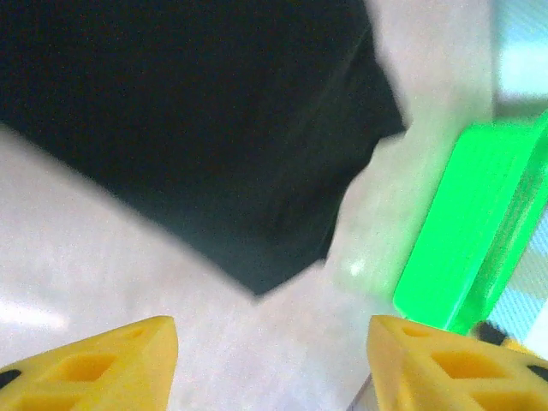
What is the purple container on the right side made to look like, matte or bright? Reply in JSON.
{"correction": "the container on the right is green, not purple", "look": "bright"}

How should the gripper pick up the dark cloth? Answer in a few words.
Pinch a corner and lift gently.

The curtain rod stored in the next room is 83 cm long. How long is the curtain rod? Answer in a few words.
83 cm long

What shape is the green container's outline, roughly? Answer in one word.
Rectangular

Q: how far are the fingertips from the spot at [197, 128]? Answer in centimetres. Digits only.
15.0

